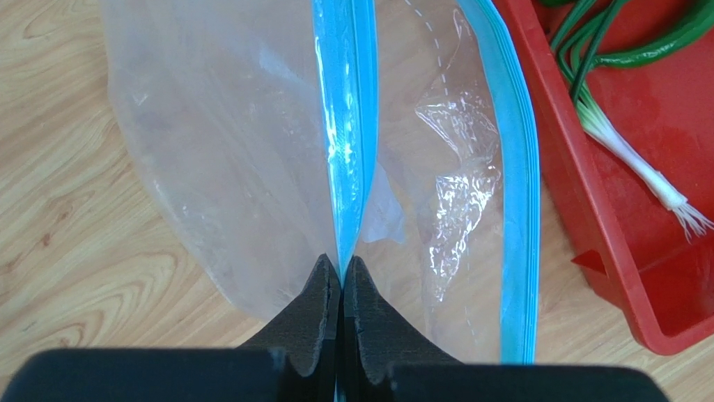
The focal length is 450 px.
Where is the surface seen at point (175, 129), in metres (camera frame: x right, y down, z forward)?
(-0.125, -0.049, 0.307)

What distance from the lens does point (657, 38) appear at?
334mm

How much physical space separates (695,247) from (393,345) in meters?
0.40

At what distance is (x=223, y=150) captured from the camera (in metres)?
0.30

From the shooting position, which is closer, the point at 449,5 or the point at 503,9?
the point at 503,9

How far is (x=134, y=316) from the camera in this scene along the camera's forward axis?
0.33 m

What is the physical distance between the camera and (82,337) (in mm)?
326

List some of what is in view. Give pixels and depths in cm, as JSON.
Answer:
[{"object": "zip-top bag", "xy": [207, 134], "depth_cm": 30.3}]

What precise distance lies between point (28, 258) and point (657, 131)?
486 millimetres

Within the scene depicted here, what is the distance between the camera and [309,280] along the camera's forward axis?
0.12 metres

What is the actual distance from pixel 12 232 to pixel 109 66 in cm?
13.7

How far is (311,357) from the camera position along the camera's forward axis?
0.234ft

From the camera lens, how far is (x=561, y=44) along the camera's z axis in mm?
327

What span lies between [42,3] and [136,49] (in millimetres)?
71

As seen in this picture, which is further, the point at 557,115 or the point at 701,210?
the point at 701,210

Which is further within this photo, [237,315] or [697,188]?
[697,188]

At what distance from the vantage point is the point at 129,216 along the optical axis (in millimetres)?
321

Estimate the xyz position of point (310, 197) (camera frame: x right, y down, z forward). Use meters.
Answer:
(-0.031, -0.002, 0.298)
